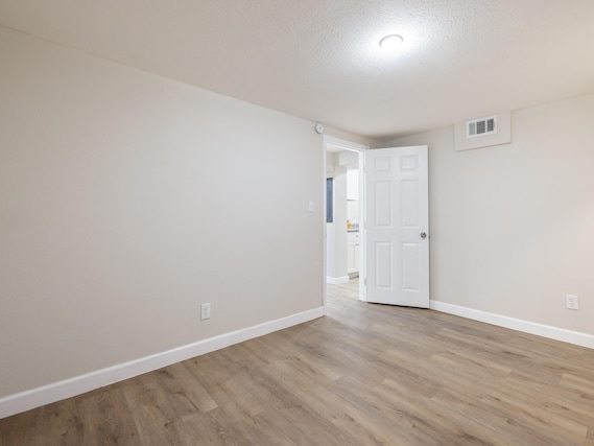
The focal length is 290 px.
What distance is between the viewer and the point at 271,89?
2.50 metres

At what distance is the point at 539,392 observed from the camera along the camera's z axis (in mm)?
1822

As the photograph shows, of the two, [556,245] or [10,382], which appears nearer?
[10,382]

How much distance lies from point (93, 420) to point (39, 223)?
122cm

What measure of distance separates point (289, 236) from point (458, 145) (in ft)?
7.46

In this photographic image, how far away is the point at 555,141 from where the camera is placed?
2.65 metres

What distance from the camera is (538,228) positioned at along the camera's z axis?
2.75m

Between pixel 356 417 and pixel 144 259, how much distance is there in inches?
71.6

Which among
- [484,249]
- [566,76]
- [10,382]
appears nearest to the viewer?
[10,382]

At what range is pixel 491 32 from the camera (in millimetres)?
1671

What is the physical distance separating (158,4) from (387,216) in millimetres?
3154

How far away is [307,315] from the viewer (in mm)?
3261

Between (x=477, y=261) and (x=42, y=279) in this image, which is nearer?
(x=42, y=279)

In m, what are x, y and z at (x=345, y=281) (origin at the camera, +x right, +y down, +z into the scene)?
(0.89, 1.07, 5.20)

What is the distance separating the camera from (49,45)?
75.0 inches

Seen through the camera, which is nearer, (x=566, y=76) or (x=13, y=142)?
(x=13, y=142)

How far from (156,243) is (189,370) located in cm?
100

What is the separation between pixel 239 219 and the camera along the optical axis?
275 centimetres

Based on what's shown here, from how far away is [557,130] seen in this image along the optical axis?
263 centimetres

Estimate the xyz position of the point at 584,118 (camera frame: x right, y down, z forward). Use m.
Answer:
(2.62, -0.95, 2.49)

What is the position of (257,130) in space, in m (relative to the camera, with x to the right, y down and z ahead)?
(-0.39, -0.92, 2.86)

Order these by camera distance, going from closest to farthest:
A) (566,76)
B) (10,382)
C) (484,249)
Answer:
(10,382), (566,76), (484,249)

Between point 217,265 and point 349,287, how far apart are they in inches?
111
